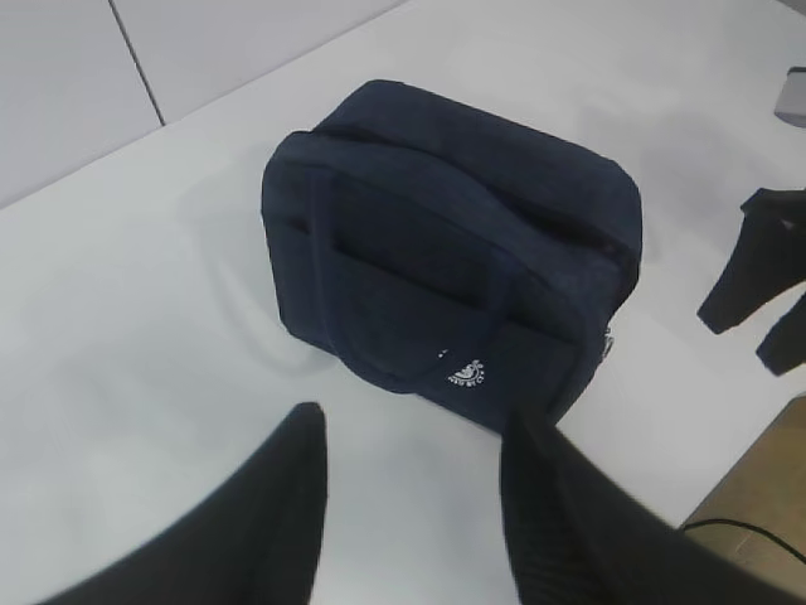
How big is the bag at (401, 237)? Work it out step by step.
True size ≈ 22.8 cm
Edges: (263, 185), (610, 316)
Size in the image = √((610 - 263)² + (316 - 185)²) = 371 px
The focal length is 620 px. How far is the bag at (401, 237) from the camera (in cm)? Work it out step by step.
Distance from the camera = focal length · true size / size in the image = 620 · 22.8 / 371 = 38.1 cm
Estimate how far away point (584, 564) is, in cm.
7.3
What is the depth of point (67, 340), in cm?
50.9
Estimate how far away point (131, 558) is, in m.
0.07
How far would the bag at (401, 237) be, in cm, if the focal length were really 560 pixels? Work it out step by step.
Distance from the camera = focal length · true size / size in the image = 560 · 22.8 / 371 = 34.4 cm
